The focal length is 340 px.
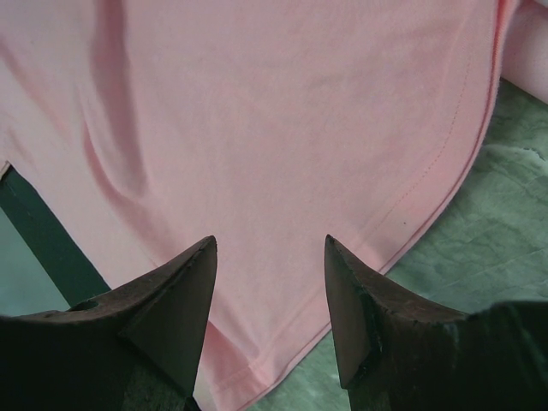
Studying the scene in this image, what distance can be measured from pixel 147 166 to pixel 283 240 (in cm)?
13.9

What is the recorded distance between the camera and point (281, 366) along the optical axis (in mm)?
257

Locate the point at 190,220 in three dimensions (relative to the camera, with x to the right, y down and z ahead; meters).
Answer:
(-0.073, 0.014, 0.271)

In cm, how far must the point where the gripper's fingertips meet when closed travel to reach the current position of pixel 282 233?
7.8

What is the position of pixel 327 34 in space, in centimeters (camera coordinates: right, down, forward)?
(2.5, -9.1, 18.0)

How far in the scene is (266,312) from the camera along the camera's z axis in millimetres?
252

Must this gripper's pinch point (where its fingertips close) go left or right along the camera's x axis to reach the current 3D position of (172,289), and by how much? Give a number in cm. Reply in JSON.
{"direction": "left", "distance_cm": 2.4}

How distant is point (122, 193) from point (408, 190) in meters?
0.25

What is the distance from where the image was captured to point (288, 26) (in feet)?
0.62

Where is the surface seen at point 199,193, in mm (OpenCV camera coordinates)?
(-63, -8, 259)

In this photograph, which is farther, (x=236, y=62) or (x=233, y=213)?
(x=233, y=213)

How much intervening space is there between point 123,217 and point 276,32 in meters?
0.22

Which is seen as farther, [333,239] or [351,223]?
[351,223]

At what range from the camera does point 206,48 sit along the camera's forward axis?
22.3 cm

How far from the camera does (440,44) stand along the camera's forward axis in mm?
154

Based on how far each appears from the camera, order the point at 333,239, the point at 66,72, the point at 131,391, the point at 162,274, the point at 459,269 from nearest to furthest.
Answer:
the point at 131,391 < the point at 162,274 < the point at 333,239 < the point at 459,269 < the point at 66,72

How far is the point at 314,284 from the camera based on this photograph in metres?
0.22

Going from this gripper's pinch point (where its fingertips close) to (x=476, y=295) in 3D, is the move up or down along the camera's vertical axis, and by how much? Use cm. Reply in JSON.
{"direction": "down", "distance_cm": 2.9}

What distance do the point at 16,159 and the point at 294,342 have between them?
0.40m

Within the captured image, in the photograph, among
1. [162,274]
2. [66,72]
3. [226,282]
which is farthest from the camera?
[66,72]

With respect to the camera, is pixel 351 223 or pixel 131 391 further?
pixel 351 223

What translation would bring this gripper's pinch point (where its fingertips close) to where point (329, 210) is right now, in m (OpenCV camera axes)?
(0.035, -0.015, 0.055)

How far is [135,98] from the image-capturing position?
0.27m

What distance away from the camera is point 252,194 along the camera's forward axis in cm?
23.3

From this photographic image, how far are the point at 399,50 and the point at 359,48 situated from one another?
0.068ft

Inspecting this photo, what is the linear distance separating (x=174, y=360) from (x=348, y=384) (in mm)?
49

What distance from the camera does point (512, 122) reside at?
14.8cm
